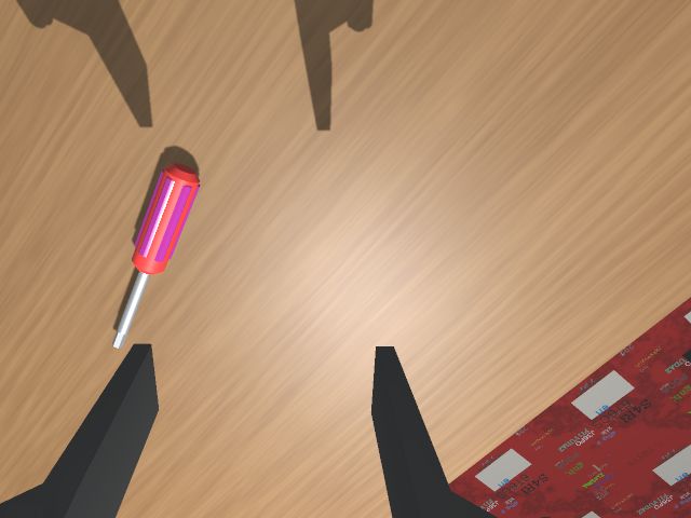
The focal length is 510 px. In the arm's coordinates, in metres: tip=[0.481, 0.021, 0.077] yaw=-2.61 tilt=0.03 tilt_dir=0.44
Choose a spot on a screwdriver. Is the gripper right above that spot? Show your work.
Screwdriver: at (159, 234)
Where the gripper would land: (285, 244)
Offset right in the image ≈ -0.058 m
Offset up in the image ≈ 0.010 m
Image right, in the arm's axes = (cos(yaw), sin(yaw)) = (cos(-2.61), sin(-2.61)) = (-0.862, -0.507)
Image up, in the arm's axes = (-sin(yaw), cos(yaw)) = (0.507, -0.862)
Move = offset right * image right + offset up * image up = -0.058 * (-0.862, -0.507) + 0.010 * (0.507, -0.862) = (0.055, 0.021) m
Goal = tip + move = (0.481, 0.021) + (0.055, 0.021) = (0.536, 0.042) m
Length of the move = sqrt(0.055^2 + 0.021^2) = 0.059 m
Lined up (within 0.02 m)? 0.059 >= 0.02, so no
